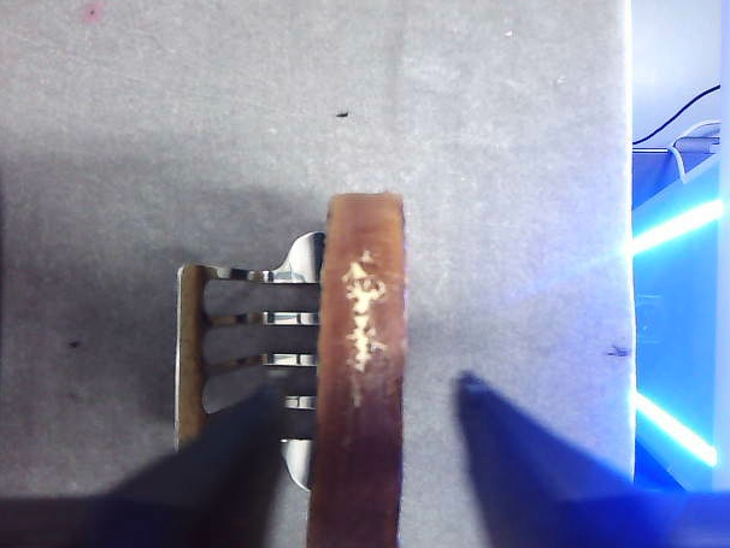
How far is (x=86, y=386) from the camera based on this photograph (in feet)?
0.864

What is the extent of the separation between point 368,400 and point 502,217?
0.537ft

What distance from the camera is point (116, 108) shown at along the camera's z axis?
0.876ft

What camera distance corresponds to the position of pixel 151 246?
0.263 metres

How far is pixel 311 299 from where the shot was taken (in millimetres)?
254

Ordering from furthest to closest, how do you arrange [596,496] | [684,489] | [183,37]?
[684,489] > [183,37] > [596,496]

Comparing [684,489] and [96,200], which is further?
[684,489]

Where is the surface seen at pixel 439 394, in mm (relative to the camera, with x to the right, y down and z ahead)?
(34, 55, 247)

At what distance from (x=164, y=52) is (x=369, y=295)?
0.700 ft

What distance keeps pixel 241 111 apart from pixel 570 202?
0.158 meters

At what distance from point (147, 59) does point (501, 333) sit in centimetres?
21.1

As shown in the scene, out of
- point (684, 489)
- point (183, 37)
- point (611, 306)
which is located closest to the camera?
point (611, 306)

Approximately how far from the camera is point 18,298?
0.268m

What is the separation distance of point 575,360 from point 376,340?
6.47 inches

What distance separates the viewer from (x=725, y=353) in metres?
0.250

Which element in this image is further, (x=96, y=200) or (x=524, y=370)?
(x=96, y=200)

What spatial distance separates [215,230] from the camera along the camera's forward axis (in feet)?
0.854

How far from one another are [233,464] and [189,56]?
0.228m

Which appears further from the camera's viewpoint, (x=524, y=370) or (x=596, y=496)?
(x=524, y=370)

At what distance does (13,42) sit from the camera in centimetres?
27.4

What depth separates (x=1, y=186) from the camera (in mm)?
271

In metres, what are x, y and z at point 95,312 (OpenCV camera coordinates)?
(-0.128, 0.018, 0.264)

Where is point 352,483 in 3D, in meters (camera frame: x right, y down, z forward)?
(-0.002, 0.039, 0.101)
